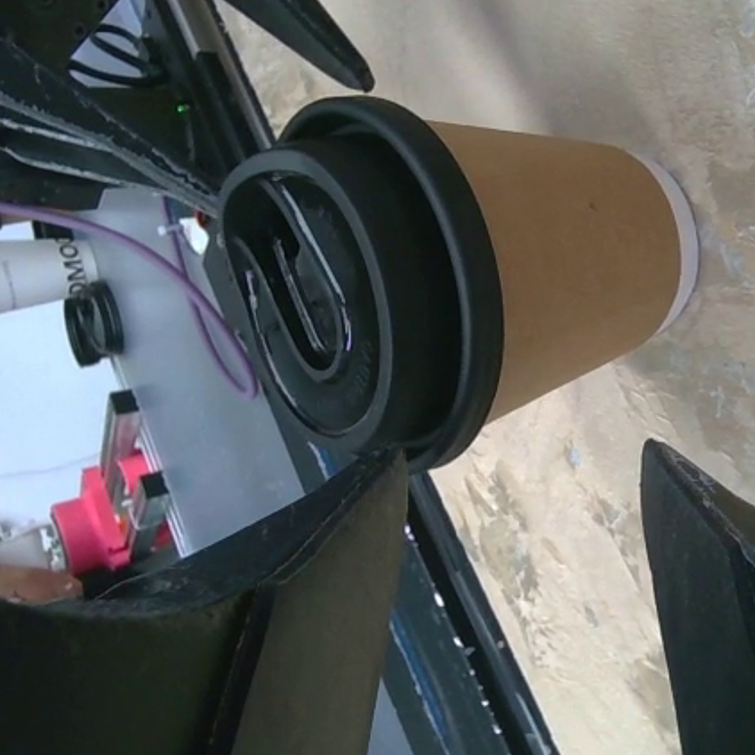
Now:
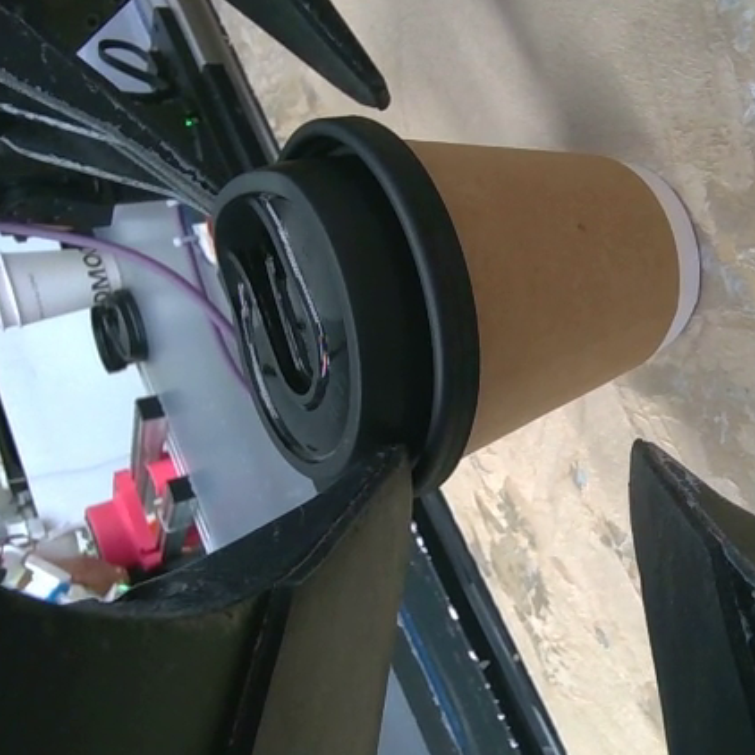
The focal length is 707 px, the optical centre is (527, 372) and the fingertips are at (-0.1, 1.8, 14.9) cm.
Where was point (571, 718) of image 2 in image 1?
[557, 700]
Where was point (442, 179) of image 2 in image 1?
[462, 156]
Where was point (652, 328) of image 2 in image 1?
[657, 304]
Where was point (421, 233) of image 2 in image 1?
[447, 206]
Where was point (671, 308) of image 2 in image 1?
[674, 286]
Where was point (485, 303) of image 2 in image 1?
[508, 275]
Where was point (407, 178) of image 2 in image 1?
[429, 153]
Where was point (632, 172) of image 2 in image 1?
[632, 156]
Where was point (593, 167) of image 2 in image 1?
[596, 150]
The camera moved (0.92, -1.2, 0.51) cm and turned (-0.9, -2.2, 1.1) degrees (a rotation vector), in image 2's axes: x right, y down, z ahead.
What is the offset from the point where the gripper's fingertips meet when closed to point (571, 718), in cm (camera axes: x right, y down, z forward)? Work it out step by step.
In image 1: (557, 700)
Lens distortion: small
Without the rotation = (557, 700) rotated by (0.9, 2.2, -1.1) degrees = (590, 687)
Parallax in y = 687 − 718 = -31 px
Pixels from centre = 687 − 372 = 315 px
Depth = (focal length × move down − pixels from centre × move ahead) ÷ parallax = (707 × (-1.2) − 315 × 0.51) ÷ (-31) = (-848.4 − 160.65) ÷ (-31) = -1009.05 ÷ (-31) = 32.5 cm
Right of the camera ≈ 2.1 cm
Down from the camera ≈ 16.1 cm
Offset = (right, down, depth) − fingertips = (2.1, 16.1, 32.5) − (-0.1, 1.8, 14.9) = (2.2, 14.3, 17.6) cm
Between the fingers? no
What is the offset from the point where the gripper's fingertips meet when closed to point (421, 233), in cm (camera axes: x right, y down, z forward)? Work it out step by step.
In image 1: (447, 206)
Lens distortion: small
Without the rotation = (447, 206) rotated by (0.9, 2.2, -1.1) degrees = (471, 196)
Parallax in x = 471 − 421 = 50 px
Pixels from centre = 471 − 527 = -56 px
Depth = (focal length × move right − pixels from centre × move ahead) ÷ parallax = (707 × 0.92 − (-56) × 0.51) ÷ 50 = (650.44 − (-28.56)) ÷ 50 = 679 ÷ 50 = 13.6 cm
Right of the camera = (x − centre x) × depth ÷ focal length = (421 − 527) × 13.6 ÷ 707 = -2.0 cm
Down from the camera = (y − centre y) × depth ÷ focal length = (233 − 372) × 13.6 ÷ 707 = -2.7 cm
Offset = (right, down, depth) − fingertips = (-2.0, -2.7, 13.6) − (-0.1, 1.8, 14.9) = (-1.9, -4.5, -1.3) cm
Between the fingers? no
